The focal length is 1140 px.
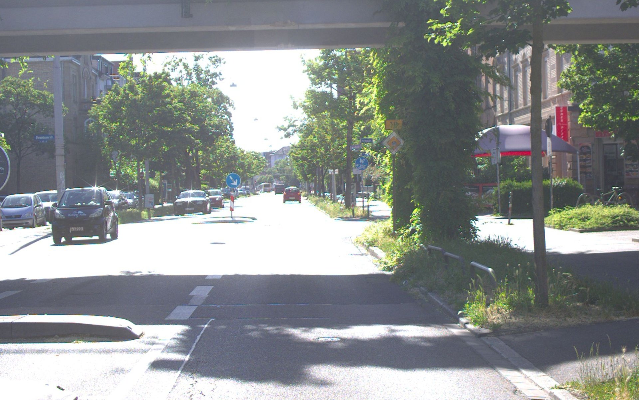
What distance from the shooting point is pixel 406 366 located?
9581mm

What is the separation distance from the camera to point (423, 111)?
21755 millimetres

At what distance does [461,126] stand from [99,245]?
11979 millimetres

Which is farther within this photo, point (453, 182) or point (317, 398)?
point (453, 182)

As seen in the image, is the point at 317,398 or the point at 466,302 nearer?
the point at 317,398

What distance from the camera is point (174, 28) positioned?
73.7 ft

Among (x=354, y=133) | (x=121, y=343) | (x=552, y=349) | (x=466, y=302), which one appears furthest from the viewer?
(x=354, y=133)

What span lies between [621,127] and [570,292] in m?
33.3

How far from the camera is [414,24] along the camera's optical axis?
22.5 metres

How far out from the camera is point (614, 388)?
7640mm

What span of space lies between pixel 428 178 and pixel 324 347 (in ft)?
37.1

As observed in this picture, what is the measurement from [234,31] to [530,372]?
587 inches

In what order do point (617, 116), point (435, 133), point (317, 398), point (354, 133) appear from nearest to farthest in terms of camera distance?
1. point (317, 398)
2. point (435, 133)
3. point (617, 116)
4. point (354, 133)

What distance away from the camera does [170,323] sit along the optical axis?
501 inches

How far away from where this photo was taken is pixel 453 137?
839 inches

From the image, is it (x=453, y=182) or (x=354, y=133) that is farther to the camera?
(x=354, y=133)

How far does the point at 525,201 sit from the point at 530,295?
30532mm

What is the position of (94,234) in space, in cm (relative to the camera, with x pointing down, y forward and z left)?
(107, 3234, 632)

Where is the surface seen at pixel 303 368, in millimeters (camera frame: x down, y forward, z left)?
(1444, 9631, 117)

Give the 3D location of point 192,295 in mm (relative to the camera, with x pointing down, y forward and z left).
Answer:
(1383, 15926, 1746)

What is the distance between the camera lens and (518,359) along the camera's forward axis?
9974 millimetres

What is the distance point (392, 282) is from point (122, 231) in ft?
54.2

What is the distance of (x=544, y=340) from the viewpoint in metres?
10.8
